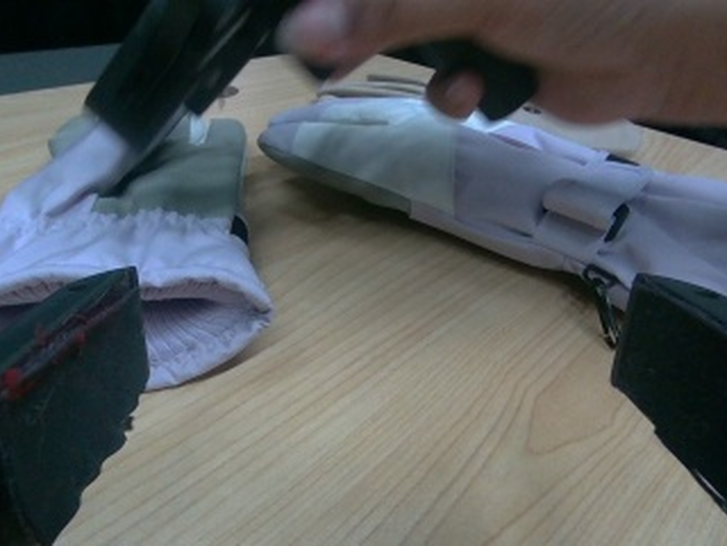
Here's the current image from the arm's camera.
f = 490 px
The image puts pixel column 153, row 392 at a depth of 6.3 in.
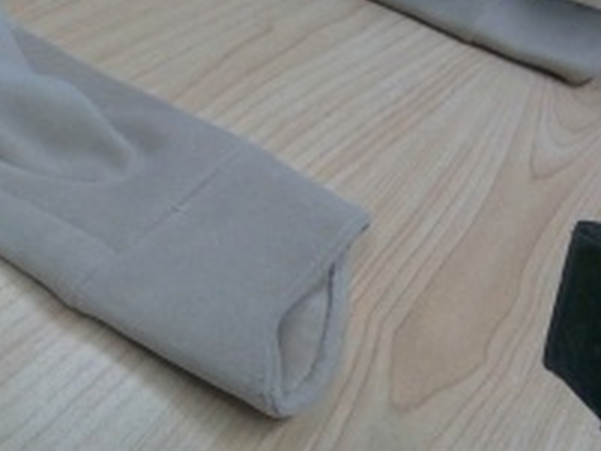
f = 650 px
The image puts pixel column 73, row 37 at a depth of 10.1 in.
